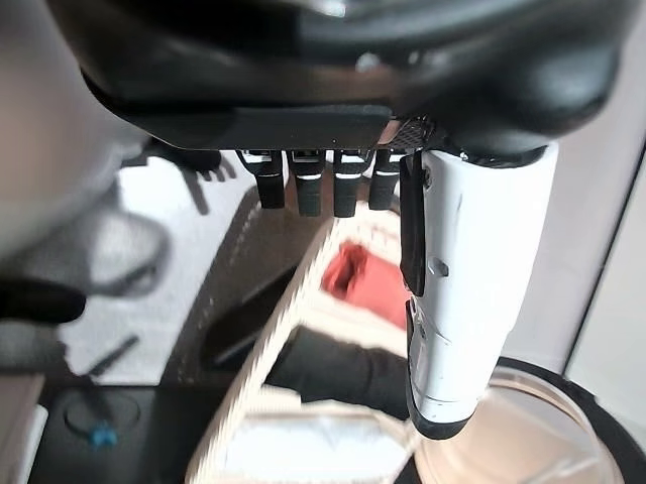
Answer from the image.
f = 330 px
Give me the depth of pixel 314,451. [cm] Approx. 42.6 centimeters.
What's the z-distance of pixel 13,306 from the camera in cm? Approx. 46.9 centimeters.
Can you tell how far pixel 392,298 is from the camera in cm? Approx. 35.8 centimeters.
